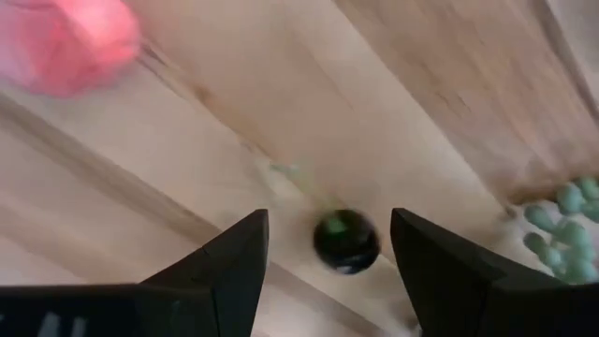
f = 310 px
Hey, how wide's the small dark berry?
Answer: Something like 2.7 centimeters.
